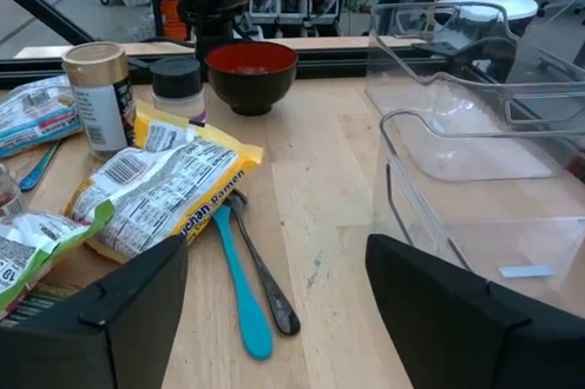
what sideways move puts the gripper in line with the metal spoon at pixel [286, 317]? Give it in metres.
right 0.021
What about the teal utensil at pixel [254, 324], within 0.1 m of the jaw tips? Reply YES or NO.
NO
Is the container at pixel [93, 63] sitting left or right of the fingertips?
left
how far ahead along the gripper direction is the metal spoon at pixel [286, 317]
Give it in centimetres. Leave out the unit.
11.4
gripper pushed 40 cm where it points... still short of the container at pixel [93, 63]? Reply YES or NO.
NO
